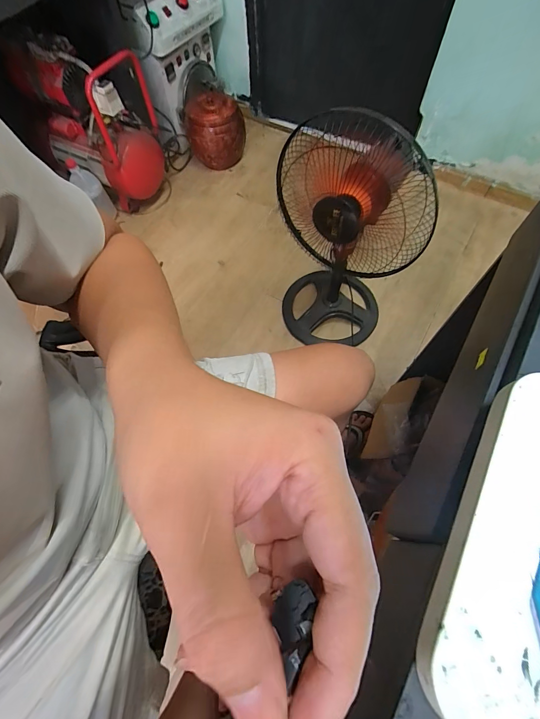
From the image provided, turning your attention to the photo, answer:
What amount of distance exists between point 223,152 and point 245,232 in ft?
1.108

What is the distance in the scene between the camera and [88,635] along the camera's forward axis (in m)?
0.356

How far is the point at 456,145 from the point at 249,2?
3.605ft

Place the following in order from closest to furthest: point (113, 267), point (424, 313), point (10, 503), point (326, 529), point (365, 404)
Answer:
point (326, 529) < point (10, 503) < point (113, 267) < point (365, 404) < point (424, 313)

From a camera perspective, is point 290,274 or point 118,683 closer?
point 118,683

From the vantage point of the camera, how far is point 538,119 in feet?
3.744

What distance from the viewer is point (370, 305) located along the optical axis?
1.168 metres

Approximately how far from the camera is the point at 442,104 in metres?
1.212

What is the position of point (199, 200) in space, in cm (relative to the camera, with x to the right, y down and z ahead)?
(-31.2, -70.2, 150.2)

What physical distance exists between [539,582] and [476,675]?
0.174 ft

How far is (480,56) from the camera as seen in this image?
3.511 feet

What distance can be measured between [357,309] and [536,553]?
3.360 ft

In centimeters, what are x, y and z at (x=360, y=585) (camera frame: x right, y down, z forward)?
(2.9, 7.2, 10.8)

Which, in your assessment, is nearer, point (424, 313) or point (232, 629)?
point (232, 629)

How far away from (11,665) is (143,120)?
4.899 feet

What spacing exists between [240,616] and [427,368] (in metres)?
0.856

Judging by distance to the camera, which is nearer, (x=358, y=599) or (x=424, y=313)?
(x=358, y=599)

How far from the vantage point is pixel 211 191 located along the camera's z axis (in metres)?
1.487

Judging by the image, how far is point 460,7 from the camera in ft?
3.264

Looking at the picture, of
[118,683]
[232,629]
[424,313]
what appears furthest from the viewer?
[424,313]

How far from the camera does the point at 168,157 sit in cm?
151.0

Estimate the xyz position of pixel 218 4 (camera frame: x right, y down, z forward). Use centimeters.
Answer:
(-19.6, -134.7, 129.1)

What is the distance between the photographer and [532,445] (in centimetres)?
20.3
